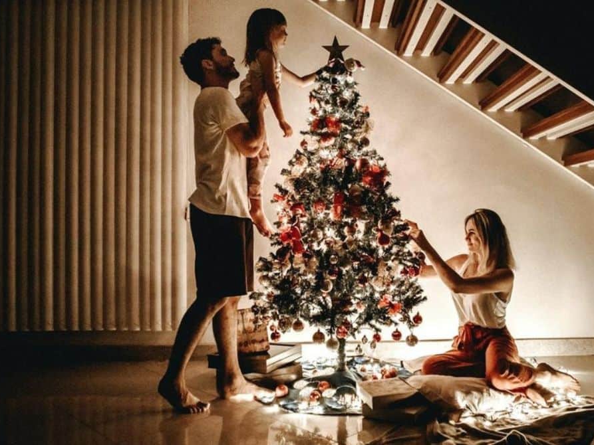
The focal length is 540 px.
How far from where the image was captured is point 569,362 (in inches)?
122

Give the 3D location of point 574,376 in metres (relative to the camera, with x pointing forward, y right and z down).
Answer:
(2.78, 1.47, 0.82)

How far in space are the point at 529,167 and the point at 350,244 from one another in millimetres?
1493

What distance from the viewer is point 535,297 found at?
331 cm

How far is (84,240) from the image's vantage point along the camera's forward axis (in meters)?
3.25

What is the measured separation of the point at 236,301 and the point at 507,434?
1.25m

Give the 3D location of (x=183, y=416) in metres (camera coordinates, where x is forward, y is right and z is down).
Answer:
(2.28, -0.47, 0.81)

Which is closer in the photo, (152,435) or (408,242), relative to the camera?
(152,435)

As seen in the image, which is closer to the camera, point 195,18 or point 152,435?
point 152,435

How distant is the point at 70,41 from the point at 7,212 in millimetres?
1071

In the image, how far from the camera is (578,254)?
130 inches

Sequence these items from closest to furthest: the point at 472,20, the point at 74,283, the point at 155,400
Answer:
the point at 472,20 < the point at 155,400 < the point at 74,283

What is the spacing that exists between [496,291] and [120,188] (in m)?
2.16

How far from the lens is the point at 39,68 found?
10.7 feet

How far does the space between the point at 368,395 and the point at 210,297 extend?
768mm

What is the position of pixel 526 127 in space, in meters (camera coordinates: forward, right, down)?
(3.17, 1.38, -0.57)

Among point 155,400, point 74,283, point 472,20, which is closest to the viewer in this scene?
point 472,20

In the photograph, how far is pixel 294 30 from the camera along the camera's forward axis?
10.9 ft

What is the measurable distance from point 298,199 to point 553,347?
1966mm

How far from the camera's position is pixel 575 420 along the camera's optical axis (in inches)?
84.1

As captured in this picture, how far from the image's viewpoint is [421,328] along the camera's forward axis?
10.8ft

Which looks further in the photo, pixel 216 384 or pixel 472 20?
pixel 216 384

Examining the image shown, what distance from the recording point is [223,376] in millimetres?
2488
